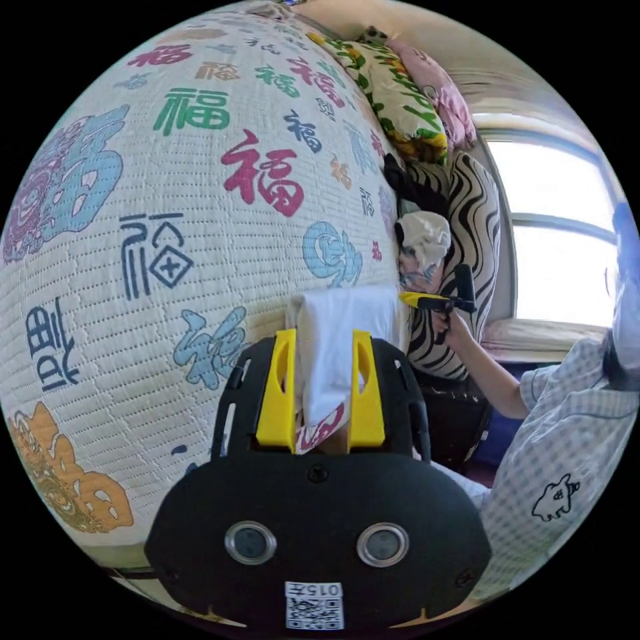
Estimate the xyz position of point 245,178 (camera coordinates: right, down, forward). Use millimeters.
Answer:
(-91, -171, 166)

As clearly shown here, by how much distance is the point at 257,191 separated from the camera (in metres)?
0.18

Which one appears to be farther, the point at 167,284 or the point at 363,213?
the point at 363,213

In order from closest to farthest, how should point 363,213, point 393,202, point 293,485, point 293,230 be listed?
1. point 293,485
2. point 293,230
3. point 363,213
4. point 393,202

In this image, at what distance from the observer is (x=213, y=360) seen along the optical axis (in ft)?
0.56

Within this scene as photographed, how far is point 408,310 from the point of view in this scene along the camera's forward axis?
66.6 centimetres

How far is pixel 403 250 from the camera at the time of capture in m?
0.56

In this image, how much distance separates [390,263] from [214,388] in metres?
0.51

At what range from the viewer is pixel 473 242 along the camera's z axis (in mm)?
562

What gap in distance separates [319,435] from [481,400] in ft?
2.33

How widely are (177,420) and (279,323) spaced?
0.536 ft

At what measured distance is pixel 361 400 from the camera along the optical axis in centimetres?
7.5

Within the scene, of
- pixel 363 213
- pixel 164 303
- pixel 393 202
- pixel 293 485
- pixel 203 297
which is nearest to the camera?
pixel 293 485

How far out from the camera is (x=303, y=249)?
24.7 cm

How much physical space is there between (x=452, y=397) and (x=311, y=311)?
766 millimetres

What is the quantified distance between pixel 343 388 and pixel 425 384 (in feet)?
1.98

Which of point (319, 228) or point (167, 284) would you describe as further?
point (319, 228)

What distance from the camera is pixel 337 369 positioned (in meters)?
0.30

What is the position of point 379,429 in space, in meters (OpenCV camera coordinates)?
(0.021, 0.039, 0.064)

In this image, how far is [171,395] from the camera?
5.40 inches

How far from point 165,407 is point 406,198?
861 millimetres

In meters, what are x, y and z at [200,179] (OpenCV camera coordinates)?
(-0.125, -0.150, 0.129)

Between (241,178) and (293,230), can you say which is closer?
(241,178)
